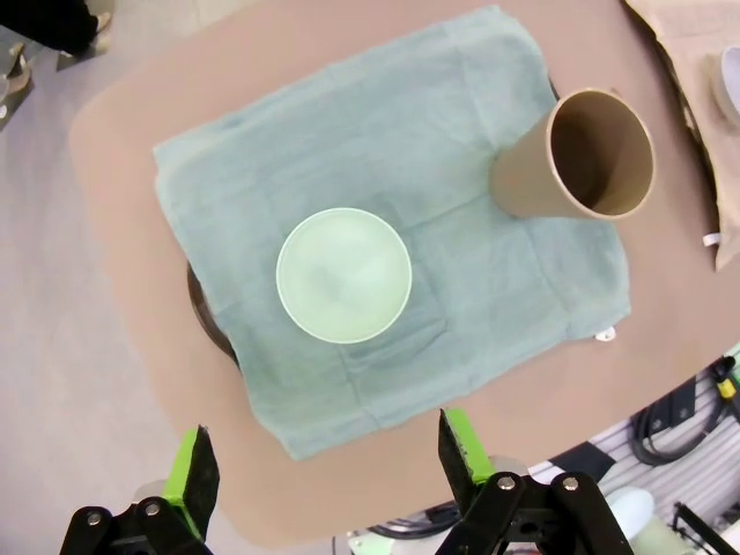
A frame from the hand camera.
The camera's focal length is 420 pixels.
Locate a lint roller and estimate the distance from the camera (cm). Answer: I don't see any lint roller in this image.
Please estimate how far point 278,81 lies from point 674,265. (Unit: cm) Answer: 48.3 centimetres
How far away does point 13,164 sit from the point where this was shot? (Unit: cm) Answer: 130.8 centimetres
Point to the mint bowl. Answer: 343,274
